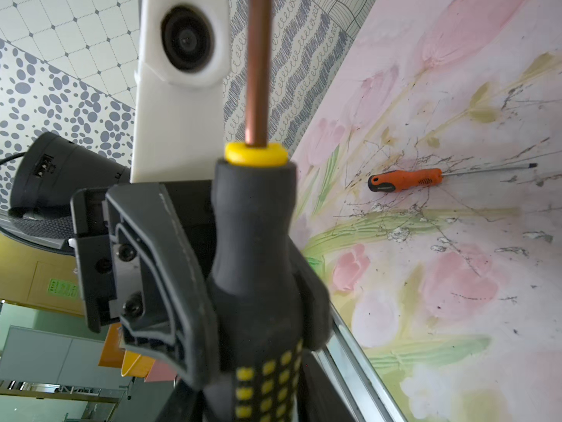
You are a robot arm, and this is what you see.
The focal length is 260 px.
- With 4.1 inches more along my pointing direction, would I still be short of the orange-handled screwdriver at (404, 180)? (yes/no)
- yes
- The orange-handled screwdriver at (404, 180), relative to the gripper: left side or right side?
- right
